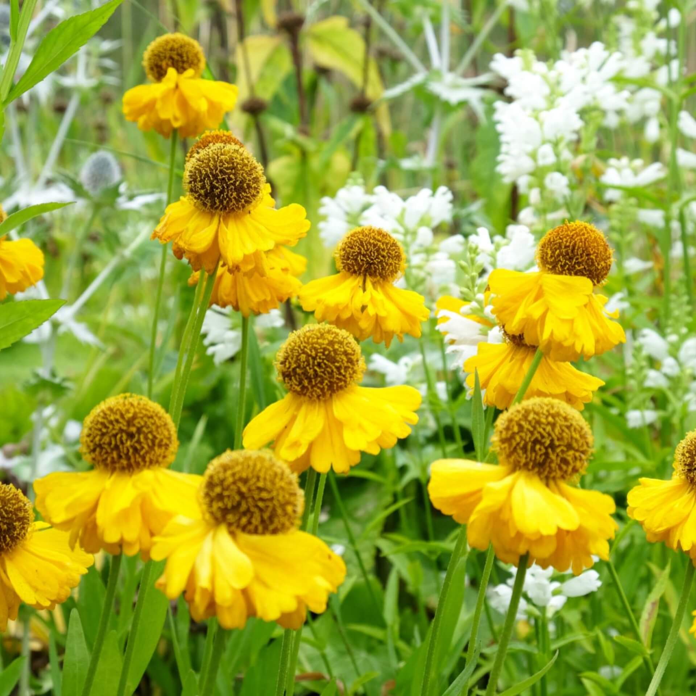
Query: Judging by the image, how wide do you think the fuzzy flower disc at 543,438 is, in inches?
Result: 0.8 inches
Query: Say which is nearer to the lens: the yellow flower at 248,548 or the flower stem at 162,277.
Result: The yellow flower
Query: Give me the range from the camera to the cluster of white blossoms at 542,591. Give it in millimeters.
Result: 398 millimeters
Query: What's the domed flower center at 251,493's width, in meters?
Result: 0.020 meters
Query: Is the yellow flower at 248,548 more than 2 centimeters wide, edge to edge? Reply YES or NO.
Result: YES
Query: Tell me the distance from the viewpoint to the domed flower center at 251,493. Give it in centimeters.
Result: 25.4 centimeters
